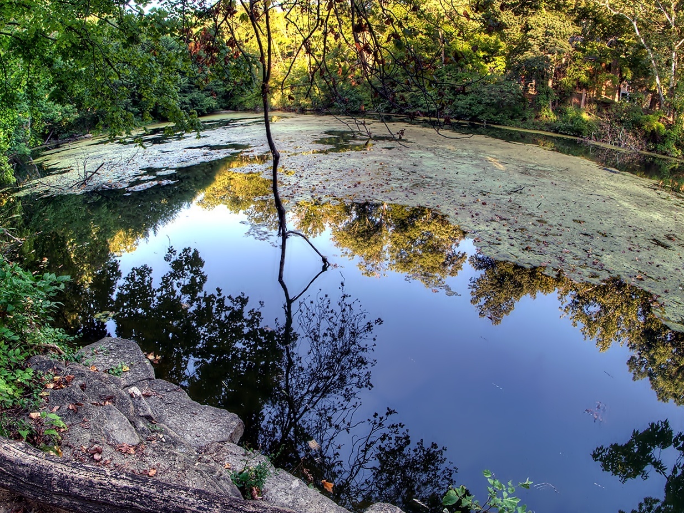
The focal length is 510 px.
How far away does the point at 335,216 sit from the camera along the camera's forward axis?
10015mm

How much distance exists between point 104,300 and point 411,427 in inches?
171

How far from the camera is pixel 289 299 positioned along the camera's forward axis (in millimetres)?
6982

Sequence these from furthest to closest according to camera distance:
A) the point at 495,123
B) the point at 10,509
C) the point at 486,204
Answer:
the point at 495,123
the point at 486,204
the point at 10,509

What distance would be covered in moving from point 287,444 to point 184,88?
27274 mm

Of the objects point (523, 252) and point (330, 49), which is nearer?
point (330, 49)

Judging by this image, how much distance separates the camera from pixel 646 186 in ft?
44.0

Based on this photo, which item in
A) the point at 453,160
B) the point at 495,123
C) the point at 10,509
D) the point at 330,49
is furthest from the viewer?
the point at 495,123

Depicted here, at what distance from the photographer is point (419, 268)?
26.2 ft

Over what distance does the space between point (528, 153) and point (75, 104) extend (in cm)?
1365

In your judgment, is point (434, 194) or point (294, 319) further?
point (434, 194)

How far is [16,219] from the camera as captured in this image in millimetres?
9275

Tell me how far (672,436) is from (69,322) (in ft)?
21.2

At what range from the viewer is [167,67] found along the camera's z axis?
6.57 meters

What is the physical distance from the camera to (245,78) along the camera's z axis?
3.78 metres

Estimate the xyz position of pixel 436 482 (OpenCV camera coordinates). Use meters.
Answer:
(0.75, 1.82, 4.20)

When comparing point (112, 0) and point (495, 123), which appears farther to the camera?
point (495, 123)

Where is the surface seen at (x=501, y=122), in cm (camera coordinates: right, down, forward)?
(786, -665, 2594)

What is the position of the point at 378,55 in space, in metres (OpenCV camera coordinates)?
(0.20, -1.13, 2.90)

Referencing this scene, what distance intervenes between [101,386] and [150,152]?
14.1 meters

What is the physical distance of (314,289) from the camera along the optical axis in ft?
23.9

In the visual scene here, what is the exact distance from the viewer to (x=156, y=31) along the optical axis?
592cm

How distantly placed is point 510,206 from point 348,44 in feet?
26.9
